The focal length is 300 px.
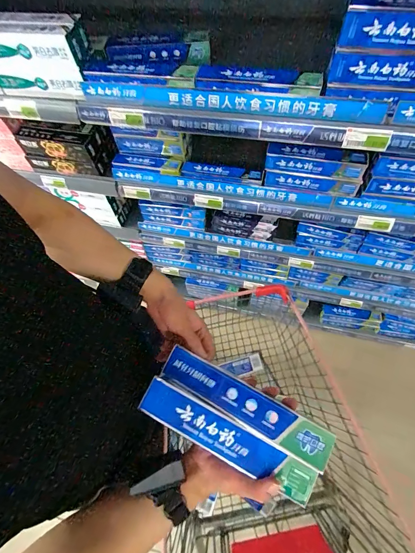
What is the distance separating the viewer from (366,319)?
3.959 ft

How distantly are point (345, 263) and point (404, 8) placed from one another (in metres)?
0.668

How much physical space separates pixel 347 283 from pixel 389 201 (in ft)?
1.461

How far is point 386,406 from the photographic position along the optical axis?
1.324 m

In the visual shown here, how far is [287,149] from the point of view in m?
0.642

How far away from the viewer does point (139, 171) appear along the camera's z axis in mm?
784

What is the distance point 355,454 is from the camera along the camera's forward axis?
0.653 metres

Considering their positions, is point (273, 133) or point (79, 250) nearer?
point (79, 250)

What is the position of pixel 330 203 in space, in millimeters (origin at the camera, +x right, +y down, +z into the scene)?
(306, -186, 732)

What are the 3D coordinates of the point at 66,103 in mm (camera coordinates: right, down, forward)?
(-300, -372, 620)

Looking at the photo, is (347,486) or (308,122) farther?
(347,486)

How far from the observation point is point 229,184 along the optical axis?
2.493 ft

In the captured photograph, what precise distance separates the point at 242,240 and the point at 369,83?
550mm

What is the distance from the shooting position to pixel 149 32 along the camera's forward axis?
0.632m

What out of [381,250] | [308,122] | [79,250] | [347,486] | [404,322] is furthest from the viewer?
[404,322]

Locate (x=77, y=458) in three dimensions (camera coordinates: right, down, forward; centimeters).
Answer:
(-15.4, 21.4, 36.7)

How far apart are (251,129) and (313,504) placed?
3.205 feet

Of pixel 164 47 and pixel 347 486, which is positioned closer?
pixel 164 47

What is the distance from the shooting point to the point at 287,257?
3.188ft

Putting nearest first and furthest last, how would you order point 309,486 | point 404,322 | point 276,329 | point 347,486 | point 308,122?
1. point 309,486
2. point 308,122
3. point 347,486
4. point 276,329
5. point 404,322

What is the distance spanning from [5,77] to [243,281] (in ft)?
3.071

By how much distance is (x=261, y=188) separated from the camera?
74.3 cm

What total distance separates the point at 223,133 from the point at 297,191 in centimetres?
24.3
